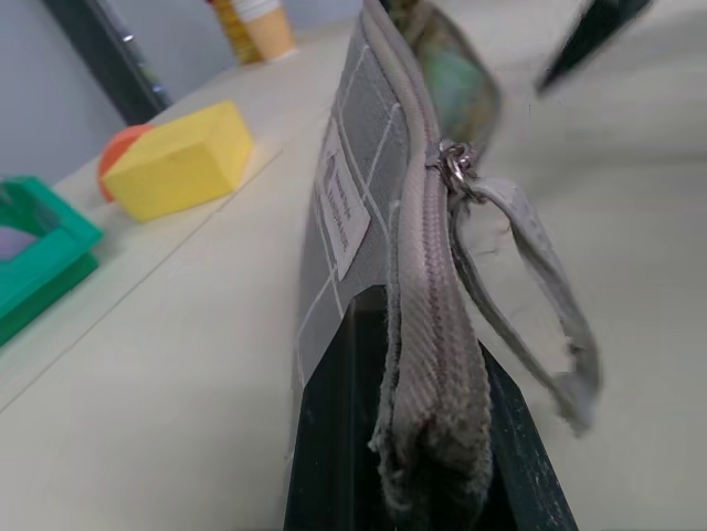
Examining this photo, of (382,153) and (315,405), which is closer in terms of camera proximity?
(315,405)

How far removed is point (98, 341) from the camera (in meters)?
0.264

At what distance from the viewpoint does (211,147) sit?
13.41 inches

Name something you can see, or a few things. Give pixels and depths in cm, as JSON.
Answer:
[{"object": "grid pouch", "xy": [350, 188], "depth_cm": 13.7}]

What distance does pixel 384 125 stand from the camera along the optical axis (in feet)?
0.378

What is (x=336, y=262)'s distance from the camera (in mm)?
144

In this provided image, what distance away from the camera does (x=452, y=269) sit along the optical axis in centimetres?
6.8

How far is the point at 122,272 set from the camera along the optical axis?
322 millimetres

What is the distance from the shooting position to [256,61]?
0.748 meters

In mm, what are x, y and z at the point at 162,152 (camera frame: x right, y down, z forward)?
(-152, -91, 346)

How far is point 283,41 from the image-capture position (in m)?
0.690

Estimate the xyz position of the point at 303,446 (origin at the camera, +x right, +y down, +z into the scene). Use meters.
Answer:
(-0.007, 0.026, 0.062)

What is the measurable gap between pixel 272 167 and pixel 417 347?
334 millimetres

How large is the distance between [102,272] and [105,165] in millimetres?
145

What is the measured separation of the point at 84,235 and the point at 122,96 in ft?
2.555

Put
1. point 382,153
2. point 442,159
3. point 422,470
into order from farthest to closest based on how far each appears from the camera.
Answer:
point 382,153
point 442,159
point 422,470

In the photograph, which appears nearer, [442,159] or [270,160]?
[442,159]
